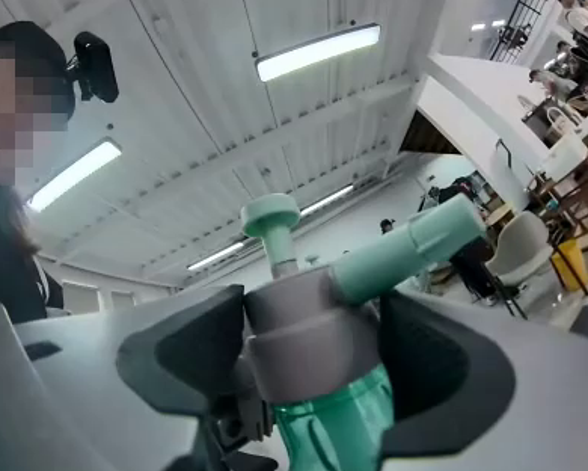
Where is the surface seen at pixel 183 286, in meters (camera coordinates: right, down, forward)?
(-2.798, 1.363, 5.657)

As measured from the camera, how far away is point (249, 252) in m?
5.46

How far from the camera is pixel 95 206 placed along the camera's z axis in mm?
2298

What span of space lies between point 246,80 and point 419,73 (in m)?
2.42

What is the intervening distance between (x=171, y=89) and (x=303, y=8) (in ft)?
4.43

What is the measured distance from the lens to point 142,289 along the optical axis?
442.8 centimetres

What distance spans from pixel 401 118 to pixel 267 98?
251.4cm

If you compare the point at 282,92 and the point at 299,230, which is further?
the point at 299,230

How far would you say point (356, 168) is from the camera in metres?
4.42

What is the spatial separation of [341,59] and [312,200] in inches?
119.90

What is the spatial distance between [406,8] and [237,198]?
355.0cm

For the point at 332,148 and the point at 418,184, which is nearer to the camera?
the point at 332,148

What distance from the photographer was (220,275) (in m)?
5.61

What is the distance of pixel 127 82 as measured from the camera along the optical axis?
1293mm

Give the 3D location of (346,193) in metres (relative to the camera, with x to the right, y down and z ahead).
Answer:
(1.230, -0.953, 5.214)

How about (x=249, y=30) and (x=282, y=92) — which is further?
(x=282, y=92)

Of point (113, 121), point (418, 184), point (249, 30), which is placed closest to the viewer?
point (249, 30)

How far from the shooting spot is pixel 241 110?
209.5cm

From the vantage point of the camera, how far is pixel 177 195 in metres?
2.62

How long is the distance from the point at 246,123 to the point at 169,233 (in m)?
2.37

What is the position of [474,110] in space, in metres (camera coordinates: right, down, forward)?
(2.164, -1.366, 1.959)

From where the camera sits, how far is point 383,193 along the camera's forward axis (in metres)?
5.10

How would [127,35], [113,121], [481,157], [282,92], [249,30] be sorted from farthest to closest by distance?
[481,157]
[282,92]
[113,121]
[249,30]
[127,35]
